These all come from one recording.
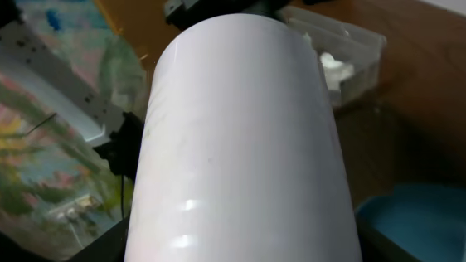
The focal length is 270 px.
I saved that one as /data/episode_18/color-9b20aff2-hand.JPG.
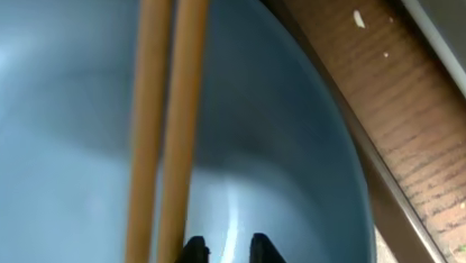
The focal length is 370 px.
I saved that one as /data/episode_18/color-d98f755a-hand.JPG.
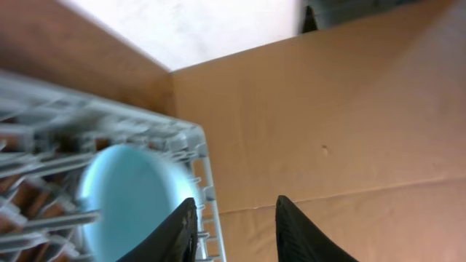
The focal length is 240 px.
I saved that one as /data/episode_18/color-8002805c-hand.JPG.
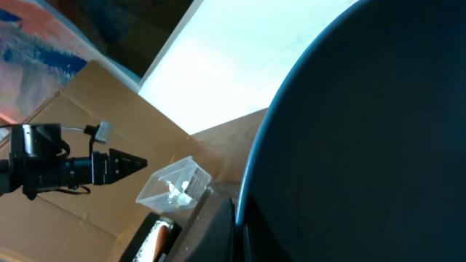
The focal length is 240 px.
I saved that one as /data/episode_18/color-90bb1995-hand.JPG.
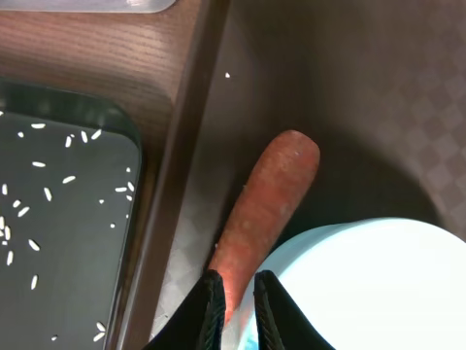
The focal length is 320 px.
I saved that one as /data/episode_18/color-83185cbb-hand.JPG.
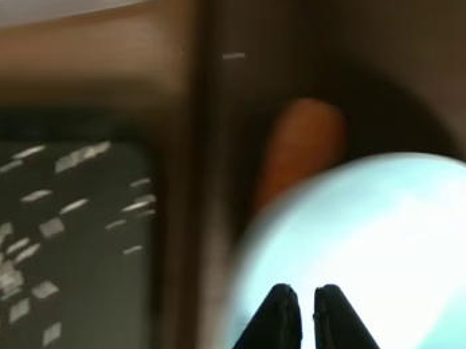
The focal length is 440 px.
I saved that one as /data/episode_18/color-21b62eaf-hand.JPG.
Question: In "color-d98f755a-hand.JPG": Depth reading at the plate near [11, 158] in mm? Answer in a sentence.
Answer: The plate near [11, 158] lies at roughly 157 millimetres from the camera.

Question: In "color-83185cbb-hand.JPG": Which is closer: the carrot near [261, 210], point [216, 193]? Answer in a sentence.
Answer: From the camera's viewpoint, the closer of the carrot near [261, 210] and point [216, 193] is the carrot near [261, 210].

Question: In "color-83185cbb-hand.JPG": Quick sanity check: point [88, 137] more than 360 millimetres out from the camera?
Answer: No.

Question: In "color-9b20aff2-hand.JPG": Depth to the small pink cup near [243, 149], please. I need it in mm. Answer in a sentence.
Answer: The distance between the lens and the small pink cup near [243, 149] is 62 millimetres.

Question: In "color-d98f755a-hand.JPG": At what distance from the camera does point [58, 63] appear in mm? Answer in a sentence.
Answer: The image puts point [58, 63] at a depth of 146 millimetres.

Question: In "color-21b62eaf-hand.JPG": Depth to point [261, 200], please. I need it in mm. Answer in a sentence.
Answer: Point [261, 200] is at a depth of 195 millimetres.

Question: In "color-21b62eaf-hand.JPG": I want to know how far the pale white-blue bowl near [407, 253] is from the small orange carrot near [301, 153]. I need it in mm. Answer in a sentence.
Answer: Taking depth into account, the pale white-blue bowl near [407, 253] and the small orange carrot near [301, 153] are 64 millimetres apart.

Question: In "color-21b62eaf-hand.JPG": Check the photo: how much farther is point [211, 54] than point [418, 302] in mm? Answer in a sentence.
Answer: Compared with point [418, 302], point [211, 54] is farther from the lens by 28 millimetres.

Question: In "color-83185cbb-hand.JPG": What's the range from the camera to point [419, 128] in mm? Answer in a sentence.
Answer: Along the camera's viewing axis, point [419, 128] is 177 millimetres out.

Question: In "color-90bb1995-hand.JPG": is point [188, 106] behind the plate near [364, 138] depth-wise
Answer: Yes.

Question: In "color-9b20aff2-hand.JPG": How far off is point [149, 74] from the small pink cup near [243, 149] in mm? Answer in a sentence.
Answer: The estimated distance from point [149, 74] to the small pink cup near [243, 149] is 1008 millimetres.

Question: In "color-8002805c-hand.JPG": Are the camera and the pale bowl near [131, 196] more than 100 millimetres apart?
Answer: Yes.

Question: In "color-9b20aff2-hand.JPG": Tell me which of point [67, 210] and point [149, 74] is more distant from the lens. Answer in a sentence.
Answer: Of the pair point [67, 210] and point [149, 74], the one farther out is point [67, 210].

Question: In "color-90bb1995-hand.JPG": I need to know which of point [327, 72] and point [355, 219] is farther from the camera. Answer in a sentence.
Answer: Of point [327, 72] and point [355, 219], the one sitting further away is point [355, 219].

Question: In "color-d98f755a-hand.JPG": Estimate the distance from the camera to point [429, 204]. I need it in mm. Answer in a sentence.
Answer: The distance from the camera to point [429, 204] is 138 millimetres.

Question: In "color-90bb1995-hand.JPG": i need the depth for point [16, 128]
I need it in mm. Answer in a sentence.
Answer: The depth of point [16, 128] is 412 millimetres.

